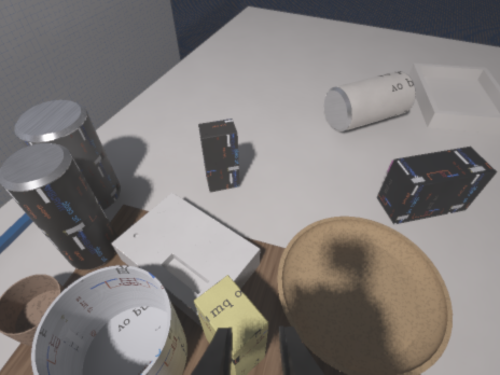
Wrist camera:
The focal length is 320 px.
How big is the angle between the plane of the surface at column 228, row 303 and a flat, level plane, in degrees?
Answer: 0
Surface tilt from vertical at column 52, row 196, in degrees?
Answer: 0
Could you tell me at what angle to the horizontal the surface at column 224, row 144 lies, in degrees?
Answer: 90
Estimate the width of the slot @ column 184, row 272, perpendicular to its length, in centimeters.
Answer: 1.5
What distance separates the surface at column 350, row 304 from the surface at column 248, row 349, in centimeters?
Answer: 13.2
